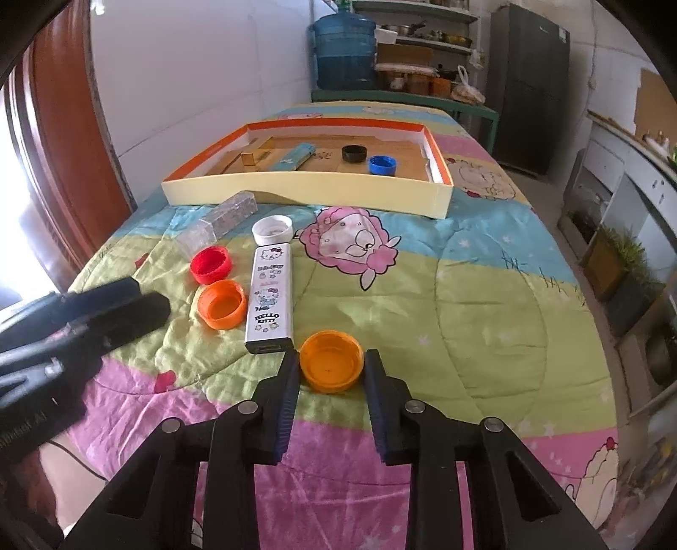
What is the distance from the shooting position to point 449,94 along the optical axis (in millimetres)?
827

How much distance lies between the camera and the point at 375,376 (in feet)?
0.33

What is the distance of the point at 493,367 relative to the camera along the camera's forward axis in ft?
0.40

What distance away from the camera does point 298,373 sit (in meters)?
0.11

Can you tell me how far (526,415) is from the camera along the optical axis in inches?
3.90

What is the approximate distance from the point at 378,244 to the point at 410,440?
14.6 cm

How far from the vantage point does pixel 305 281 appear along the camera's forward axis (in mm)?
167

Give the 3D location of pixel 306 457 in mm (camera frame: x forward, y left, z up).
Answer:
(98, 13, -75)

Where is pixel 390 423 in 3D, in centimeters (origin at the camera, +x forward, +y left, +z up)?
(7.3, -1.7, -4.2)

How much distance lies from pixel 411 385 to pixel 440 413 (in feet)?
0.16

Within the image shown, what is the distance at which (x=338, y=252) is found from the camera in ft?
0.61

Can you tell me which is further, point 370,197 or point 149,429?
point 370,197

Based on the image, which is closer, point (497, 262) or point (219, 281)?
point (219, 281)

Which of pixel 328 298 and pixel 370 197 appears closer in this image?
pixel 328 298

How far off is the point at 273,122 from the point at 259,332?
0.39 meters

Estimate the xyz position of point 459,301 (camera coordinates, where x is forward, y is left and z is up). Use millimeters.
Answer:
(152, -78, -9)

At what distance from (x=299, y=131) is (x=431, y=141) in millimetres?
217

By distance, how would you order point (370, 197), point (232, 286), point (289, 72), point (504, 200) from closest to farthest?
point (232, 286)
point (370, 197)
point (504, 200)
point (289, 72)

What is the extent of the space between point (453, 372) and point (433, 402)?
2.1cm

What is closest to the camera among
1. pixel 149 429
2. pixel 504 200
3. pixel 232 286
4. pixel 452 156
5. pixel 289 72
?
pixel 149 429

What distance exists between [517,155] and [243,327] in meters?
2.32

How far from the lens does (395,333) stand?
0.14 metres

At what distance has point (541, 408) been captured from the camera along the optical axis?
0.10 m
